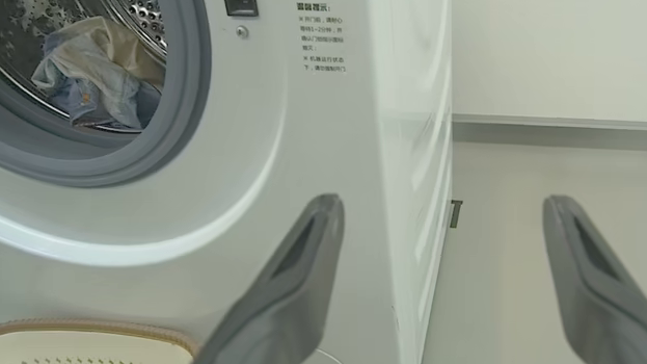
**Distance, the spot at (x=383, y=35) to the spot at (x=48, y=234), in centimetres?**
40.6

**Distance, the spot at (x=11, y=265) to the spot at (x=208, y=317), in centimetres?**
21.1

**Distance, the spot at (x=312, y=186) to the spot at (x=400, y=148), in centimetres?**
8.2

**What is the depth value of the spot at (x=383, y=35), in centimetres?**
35.5

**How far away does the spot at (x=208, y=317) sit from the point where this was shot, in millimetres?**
537

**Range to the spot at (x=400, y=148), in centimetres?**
42.8

